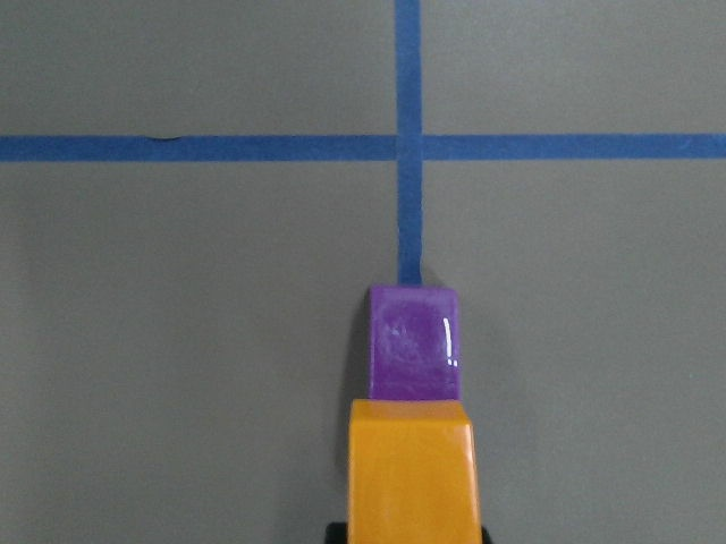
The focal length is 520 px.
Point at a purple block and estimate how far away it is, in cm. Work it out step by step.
Position in the image: (413, 342)
Edges: (370, 343), (458, 343)
Size in the image = 458 - 370 = 88 px
Real size: about 3.3 cm
Distance from the camera = focal length * real size / size in the image = 520 * 3.3 / 88 = 19.5 cm
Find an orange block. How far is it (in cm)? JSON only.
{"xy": [411, 470], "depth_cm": 14.0}
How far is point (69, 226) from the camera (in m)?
0.21
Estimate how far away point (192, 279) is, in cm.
20.9
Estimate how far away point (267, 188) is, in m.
0.21
